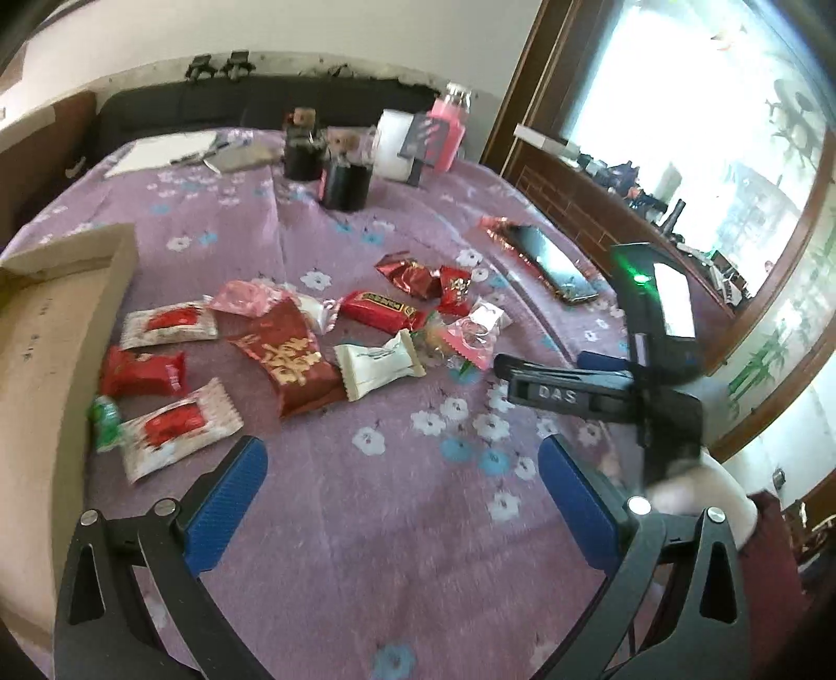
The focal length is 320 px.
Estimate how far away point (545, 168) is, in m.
1.078
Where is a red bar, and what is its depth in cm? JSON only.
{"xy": [380, 310], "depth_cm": 23.0}
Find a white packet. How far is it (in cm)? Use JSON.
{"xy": [379, 364], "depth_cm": 20.2}
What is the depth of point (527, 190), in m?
1.192
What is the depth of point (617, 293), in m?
0.151
